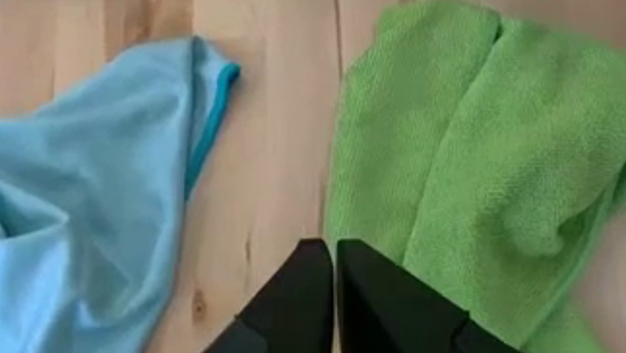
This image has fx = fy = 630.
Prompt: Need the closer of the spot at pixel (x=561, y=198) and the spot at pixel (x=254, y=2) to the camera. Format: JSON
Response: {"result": "spot at pixel (x=561, y=198)"}

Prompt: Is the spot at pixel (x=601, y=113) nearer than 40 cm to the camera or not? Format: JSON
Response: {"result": true}

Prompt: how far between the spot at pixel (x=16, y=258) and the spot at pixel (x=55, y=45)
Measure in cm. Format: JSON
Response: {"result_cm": 14.0}

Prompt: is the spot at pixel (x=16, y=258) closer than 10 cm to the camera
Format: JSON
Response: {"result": false}

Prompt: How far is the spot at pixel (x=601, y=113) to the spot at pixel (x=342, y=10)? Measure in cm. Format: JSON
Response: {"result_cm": 15.3}

